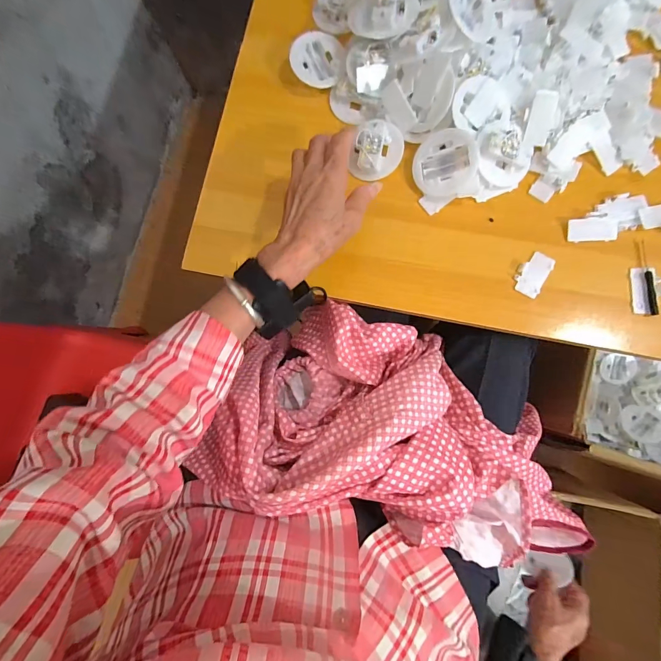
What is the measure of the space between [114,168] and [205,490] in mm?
817

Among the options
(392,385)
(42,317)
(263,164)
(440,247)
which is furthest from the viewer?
(42,317)

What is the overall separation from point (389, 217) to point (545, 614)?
20.30 inches

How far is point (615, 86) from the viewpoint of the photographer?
1.213ft

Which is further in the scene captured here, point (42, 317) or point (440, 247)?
point (42, 317)

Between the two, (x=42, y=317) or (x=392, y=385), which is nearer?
(x=392, y=385)

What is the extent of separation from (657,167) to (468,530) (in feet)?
1.399

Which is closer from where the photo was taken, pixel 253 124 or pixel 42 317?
pixel 253 124

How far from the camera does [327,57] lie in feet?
1.355

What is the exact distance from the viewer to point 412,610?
0.301 metres

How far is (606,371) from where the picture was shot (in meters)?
0.715

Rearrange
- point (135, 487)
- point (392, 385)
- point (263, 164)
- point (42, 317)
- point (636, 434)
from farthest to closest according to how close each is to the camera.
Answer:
point (42, 317) > point (636, 434) > point (263, 164) > point (392, 385) > point (135, 487)

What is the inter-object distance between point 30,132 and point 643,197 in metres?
0.951

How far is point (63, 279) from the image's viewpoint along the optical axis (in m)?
0.786

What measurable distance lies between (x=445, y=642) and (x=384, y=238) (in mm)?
400

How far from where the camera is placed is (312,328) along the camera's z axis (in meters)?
0.414

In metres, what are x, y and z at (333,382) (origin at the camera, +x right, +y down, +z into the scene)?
(0.003, 0.056, 0.383)

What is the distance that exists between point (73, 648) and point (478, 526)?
0.320 metres

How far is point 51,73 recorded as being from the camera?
649mm

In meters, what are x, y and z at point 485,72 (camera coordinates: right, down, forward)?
(0.166, -0.278, 0.377)

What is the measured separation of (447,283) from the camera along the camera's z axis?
0.400 m

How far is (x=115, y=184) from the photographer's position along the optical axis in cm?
84.8

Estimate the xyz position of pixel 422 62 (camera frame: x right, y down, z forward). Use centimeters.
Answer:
(9.4, -27.2, 35.5)
